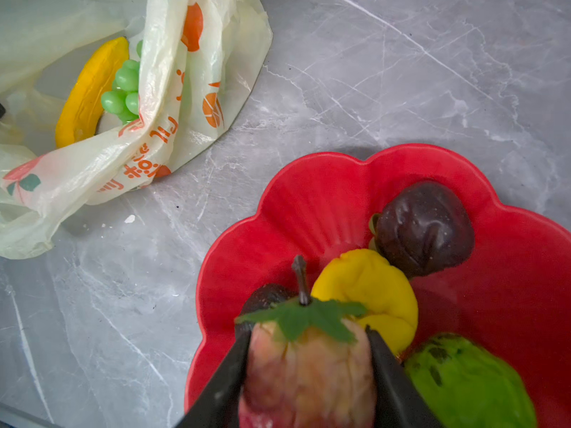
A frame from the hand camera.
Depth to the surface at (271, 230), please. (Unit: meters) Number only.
0.19

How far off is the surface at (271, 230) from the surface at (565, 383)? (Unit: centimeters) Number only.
20

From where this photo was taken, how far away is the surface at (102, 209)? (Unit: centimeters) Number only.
30

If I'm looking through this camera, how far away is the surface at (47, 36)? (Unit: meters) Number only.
0.26

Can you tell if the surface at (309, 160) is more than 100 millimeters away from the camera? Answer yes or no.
Yes

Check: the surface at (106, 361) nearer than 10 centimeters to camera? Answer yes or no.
No

